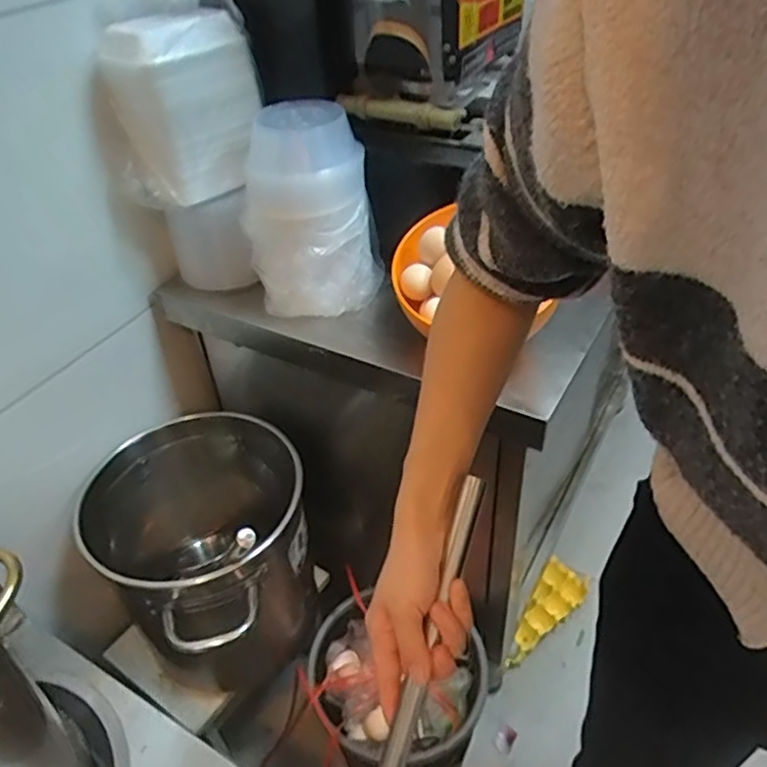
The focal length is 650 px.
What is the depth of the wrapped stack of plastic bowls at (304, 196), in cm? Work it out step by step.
Opposite edges: (290, 101), (326, 318)
True span: about 27.9 cm
Span in the image = sqrt((326 - 290)^2 + (318 - 101)^2) = 220 px
Distance from the camera = focal length * true span / span in the image = 650 * 27.9 / 220 = 82.4 cm
